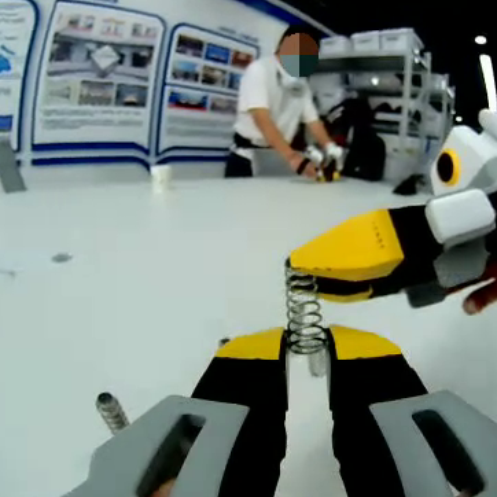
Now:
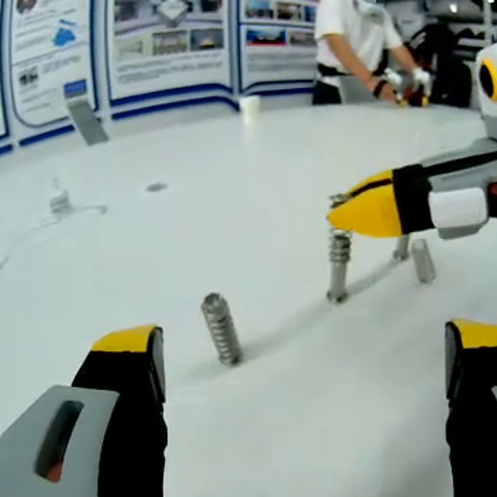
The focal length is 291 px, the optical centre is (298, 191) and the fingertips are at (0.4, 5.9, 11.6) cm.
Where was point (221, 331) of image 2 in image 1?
[118, 425]
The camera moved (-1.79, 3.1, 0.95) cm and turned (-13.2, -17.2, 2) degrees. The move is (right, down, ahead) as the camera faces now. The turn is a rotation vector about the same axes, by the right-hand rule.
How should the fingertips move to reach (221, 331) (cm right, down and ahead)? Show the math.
Same point in image 1: (118, 425)
Lens distortion: too large to triangulate
Depth by eye: about 15.0 cm
Right of the camera: about -4.4 cm
Down from the camera: about 8.1 cm
Offset = (right, down, depth) - fingertips = (-4.4, 8.1, 15.0) - (0.4, 5.9, 11.6) = (-4.8, 2.2, 3.4) cm
Between the fingers? no
